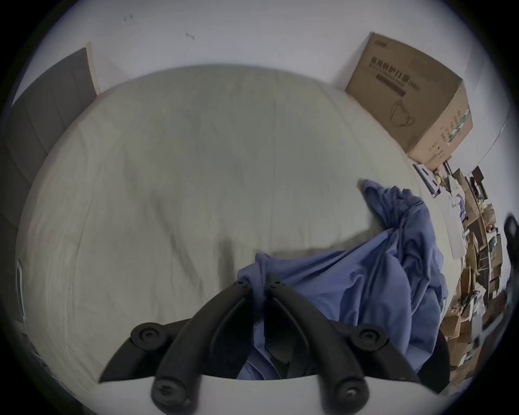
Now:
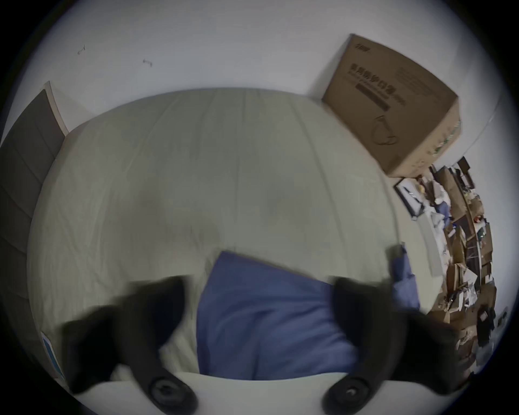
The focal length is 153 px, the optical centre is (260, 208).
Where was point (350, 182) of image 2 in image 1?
[374, 140]
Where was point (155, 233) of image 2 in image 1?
[194, 123]
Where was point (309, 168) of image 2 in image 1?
[338, 119]
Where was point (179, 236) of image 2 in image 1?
[219, 126]
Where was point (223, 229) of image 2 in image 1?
[264, 128]
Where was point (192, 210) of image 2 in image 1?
[235, 114]
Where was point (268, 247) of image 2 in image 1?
[308, 149]
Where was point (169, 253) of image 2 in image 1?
[205, 135]
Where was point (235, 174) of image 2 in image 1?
[274, 104]
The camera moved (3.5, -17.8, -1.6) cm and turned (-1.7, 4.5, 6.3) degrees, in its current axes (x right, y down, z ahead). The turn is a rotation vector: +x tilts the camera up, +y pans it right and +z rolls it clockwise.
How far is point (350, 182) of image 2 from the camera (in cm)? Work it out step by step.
Match in image 1: (374, 140)
Lens distortion: too large to triangulate
Estimated depth ≈ 38.5 cm
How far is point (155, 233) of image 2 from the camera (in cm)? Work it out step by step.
Match in image 1: (194, 123)
Lens distortion: too large to triangulate
Estimated depth ≈ 21.9 cm
